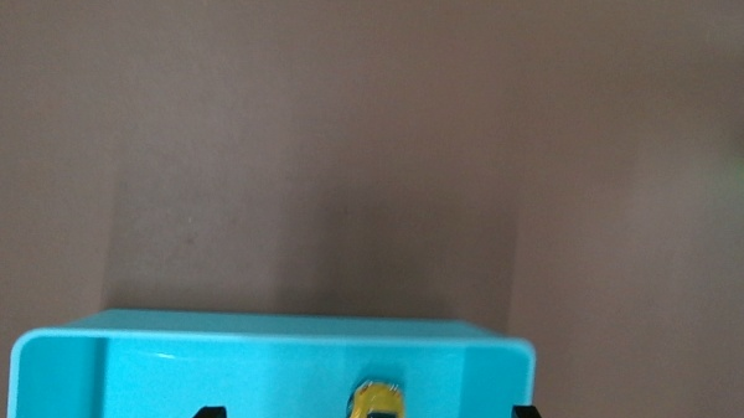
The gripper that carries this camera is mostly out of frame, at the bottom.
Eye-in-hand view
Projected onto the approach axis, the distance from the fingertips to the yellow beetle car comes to 20.6 centimeters.
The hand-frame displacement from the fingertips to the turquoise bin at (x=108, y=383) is 21.0 centimeters to the left, 6.8 centimeters down and 18.9 centimeters forward.
